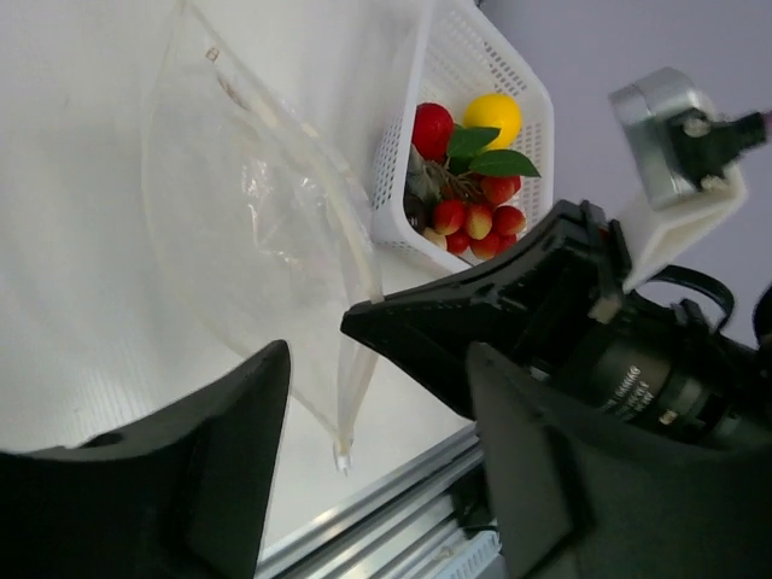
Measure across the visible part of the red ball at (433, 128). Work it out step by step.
Actual size: about 6.5 cm
Endpoints: (428, 160), (437, 104)
Apparent size = sqrt((437 - 428)^2 + (160 - 104)^2) = 57 px
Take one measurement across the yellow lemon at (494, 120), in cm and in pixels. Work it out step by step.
Actual size: about 7.8 cm
Endpoints: (477, 98), (512, 143)
Apparent size = sqrt((512 - 477)^2 + (143 - 98)^2) = 57 px
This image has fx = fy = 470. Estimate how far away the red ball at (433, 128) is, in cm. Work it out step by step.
Depth = focal length * actual size / apparent size = 470 * 6.5 / 57 = 53.6 cm
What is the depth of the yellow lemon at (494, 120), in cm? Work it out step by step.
Depth = focal length * actual size / apparent size = 470 * 7.8 / 57 = 64.3 cm
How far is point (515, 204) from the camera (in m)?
0.654
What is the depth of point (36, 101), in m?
0.344
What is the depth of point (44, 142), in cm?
34.3
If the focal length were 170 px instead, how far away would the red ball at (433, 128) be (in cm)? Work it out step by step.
Depth = focal length * actual size / apparent size = 170 * 6.5 / 57 = 19.4 cm
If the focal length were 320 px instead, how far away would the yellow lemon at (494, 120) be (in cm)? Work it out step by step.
Depth = focal length * actual size / apparent size = 320 * 7.8 / 57 = 43.8 cm
